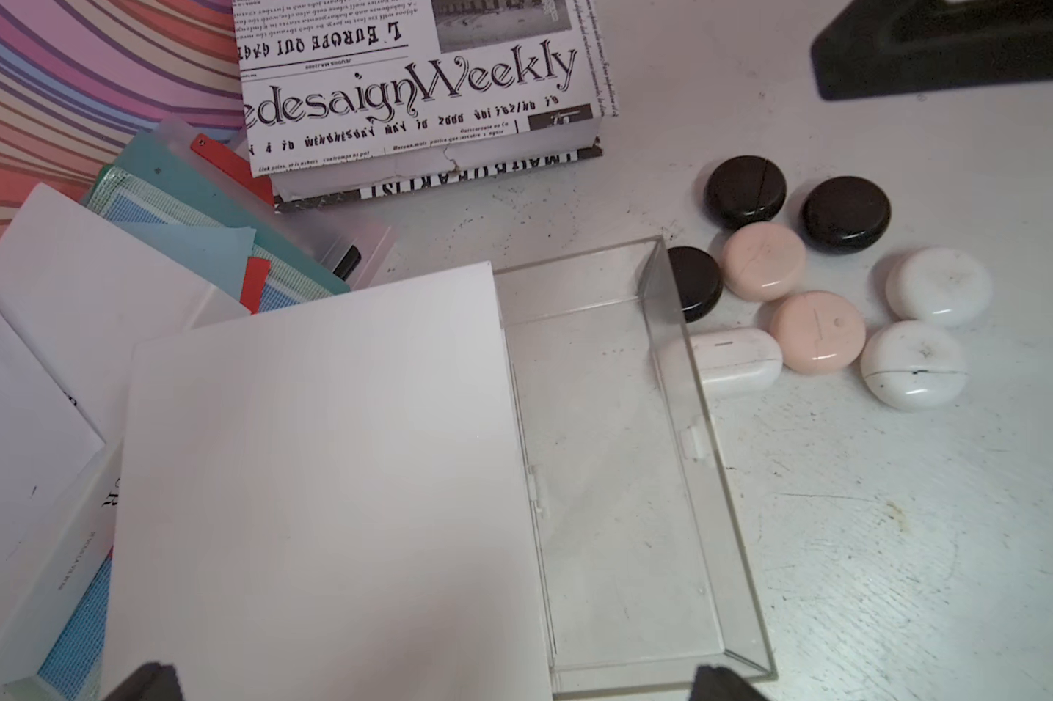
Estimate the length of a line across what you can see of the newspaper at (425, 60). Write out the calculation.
Real size: about 24.8 cm
Edge pixels: (241, 80), (600, 42)
Size in pixels = sqrt((600 - 241)^2 + (80 - 42)^2) = 361 px
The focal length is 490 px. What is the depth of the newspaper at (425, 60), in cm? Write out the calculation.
Depth = focal length * real size / size in pixels = 490 * 24.8 / 361 = 33.7 cm
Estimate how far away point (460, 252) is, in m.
0.375
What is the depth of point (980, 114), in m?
0.330
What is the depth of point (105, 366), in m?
0.306
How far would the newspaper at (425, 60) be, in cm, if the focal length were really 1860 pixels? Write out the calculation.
Depth = focal length * real size / size in pixels = 1860 * 24.8 / 361 = 127.8 cm
